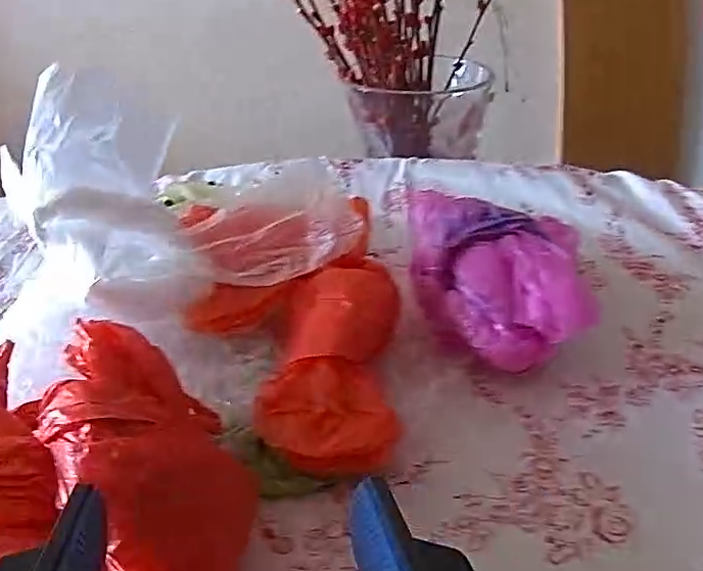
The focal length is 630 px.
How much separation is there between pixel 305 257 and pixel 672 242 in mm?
219

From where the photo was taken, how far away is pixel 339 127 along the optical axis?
0.84m

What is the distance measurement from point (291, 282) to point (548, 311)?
3.99 inches

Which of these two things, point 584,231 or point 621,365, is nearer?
point 621,365

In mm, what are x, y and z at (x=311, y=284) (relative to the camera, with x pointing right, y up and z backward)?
(-16, 0, -248)

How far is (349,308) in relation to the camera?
0.773ft

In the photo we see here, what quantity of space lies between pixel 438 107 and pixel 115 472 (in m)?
0.41

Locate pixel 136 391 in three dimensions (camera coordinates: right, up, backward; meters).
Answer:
(-0.061, -0.030, -0.171)

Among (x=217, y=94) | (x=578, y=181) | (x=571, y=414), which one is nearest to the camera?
(x=571, y=414)

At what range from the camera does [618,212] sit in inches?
13.63

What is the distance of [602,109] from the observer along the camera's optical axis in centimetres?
74.2

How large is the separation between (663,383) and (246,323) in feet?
0.59

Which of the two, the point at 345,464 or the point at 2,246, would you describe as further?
the point at 2,246

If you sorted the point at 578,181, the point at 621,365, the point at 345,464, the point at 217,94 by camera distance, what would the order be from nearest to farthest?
the point at 345,464, the point at 621,365, the point at 578,181, the point at 217,94

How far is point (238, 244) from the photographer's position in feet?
0.82

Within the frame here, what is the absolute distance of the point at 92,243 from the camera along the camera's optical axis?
228 millimetres

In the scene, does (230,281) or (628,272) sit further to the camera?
(628,272)

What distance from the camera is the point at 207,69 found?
2.686ft

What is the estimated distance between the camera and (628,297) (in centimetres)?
29.9

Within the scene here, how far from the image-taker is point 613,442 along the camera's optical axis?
0.731 ft

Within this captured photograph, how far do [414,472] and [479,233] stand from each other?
9.9cm

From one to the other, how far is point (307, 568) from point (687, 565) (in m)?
0.13

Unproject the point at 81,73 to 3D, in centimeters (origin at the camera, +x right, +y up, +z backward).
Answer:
(-11.6, 9.7, -25.1)
